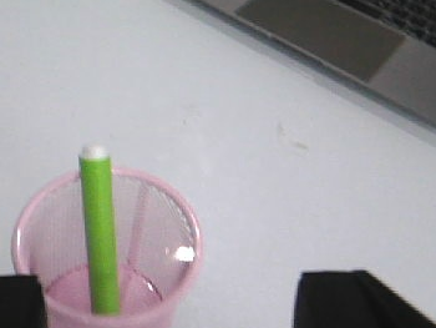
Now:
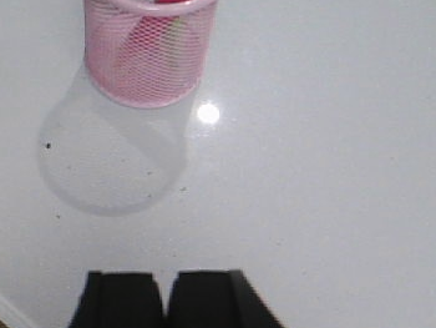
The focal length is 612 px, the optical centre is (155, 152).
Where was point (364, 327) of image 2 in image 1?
out of view
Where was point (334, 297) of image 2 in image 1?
out of view
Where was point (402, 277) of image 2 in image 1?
out of view
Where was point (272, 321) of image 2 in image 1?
on the gripper
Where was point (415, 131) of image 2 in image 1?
out of view
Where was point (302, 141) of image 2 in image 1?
out of view
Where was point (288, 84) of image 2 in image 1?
out of view
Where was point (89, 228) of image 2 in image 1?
out of view
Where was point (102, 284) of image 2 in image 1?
on the gripper
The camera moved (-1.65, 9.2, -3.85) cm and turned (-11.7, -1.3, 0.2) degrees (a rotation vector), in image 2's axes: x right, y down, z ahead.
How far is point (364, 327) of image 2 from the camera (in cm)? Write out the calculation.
In image 1: out of view, so can't triangulate
Depth ≈ 34.4 cm
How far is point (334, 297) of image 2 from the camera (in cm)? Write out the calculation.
In image 1: out of view, so can't triangulate
Depth ≈ 35.1 cm
